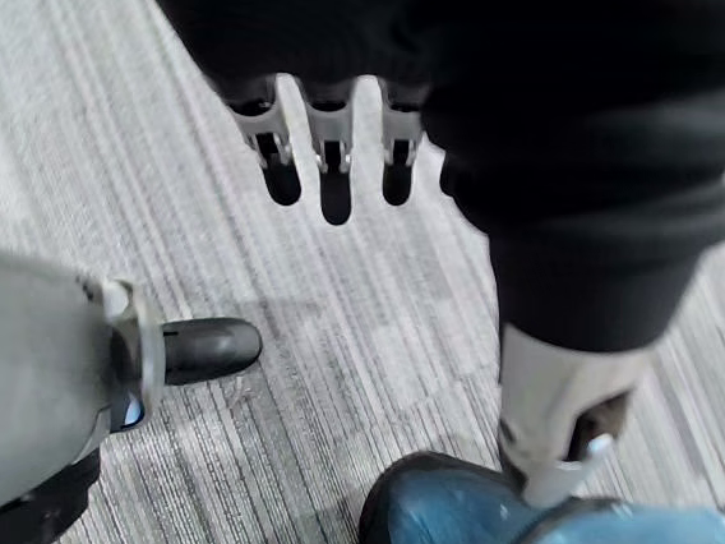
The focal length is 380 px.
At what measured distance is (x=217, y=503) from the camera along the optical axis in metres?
0.394

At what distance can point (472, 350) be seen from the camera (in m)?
0.519

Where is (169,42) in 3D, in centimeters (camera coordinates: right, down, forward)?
(-22.7, -26.9, 46.9)

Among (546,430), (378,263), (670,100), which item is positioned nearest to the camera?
(670,100)

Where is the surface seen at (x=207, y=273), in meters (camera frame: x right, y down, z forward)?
(-0.173, 0.002, 0.436)

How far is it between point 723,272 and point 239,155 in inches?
34.09

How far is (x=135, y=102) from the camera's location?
0.444 m

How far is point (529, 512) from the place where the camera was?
0.282 meters

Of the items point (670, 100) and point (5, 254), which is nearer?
point (670, 100)

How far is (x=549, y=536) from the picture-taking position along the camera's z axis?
0.764ft

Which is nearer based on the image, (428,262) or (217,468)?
(217,468)

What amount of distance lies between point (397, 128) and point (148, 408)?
186mm

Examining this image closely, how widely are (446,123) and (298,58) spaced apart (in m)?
0.038

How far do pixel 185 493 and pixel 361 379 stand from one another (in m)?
0.217

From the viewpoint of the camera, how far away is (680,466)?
58.2 centimetres

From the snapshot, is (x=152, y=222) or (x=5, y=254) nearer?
(x=5, y=254)

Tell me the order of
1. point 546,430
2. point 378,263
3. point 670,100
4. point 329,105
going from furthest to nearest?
point 378,263 > point 329,105 > point 546,430 > point 670,100

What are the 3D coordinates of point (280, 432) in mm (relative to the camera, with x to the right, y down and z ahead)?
(-92, 180, 427)

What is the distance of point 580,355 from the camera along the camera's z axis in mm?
53

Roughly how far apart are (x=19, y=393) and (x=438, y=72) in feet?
0.566

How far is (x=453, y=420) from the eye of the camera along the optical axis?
1.607 ft

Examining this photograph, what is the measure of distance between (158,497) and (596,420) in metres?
0.449

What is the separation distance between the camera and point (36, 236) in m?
0.391
